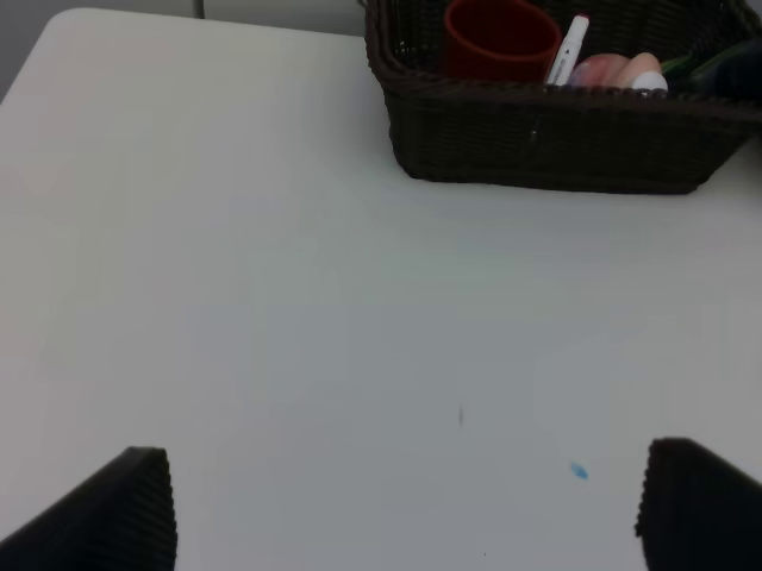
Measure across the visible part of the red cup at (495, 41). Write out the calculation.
Real span ≈ 8.4 cm
Endpoints: (445, 41), (560, 41)
Span in pixels = 560 - 445 = 115 px
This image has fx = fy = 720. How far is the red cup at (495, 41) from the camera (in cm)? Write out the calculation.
Distance from the camera = focal length * real span / span in pixels = 720 * 8.4 / 115 = 52.6 cm
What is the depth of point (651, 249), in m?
0.54
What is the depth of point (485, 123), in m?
0.49
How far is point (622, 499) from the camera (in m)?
0.41
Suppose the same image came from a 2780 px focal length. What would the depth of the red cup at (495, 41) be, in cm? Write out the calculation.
Distance from the camera = focal length * real span / span in pixels = 2780 * 8.4 / 115 = 203.1 cm
